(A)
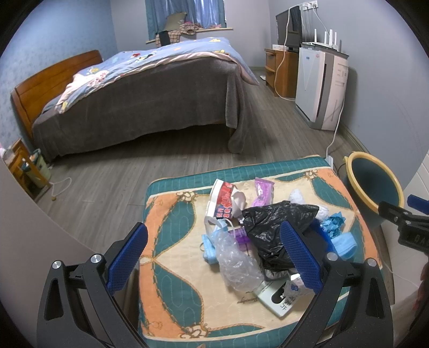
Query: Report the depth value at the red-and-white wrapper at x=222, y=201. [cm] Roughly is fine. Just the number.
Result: 35
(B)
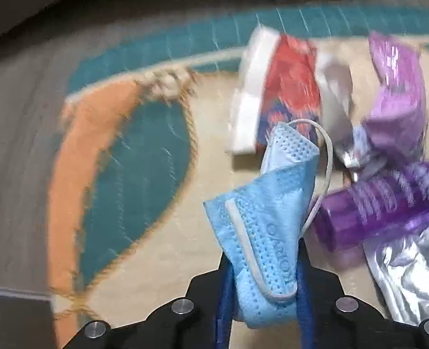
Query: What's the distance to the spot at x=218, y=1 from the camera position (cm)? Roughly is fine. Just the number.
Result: 62
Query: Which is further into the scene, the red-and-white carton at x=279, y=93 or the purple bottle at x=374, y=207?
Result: red-and-white carton
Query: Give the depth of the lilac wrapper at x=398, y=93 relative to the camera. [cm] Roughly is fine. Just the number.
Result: 16
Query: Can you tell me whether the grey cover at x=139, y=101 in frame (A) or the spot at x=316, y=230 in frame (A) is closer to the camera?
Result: spot at x=316, y=230 in frame (A)
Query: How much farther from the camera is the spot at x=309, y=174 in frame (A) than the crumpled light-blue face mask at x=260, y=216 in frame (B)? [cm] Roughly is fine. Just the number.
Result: 29
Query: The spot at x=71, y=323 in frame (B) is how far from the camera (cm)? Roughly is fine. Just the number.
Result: 16
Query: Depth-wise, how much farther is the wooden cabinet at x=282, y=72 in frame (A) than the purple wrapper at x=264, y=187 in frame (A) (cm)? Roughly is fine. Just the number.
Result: 88
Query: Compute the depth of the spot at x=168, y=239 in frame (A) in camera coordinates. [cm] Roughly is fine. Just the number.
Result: 31
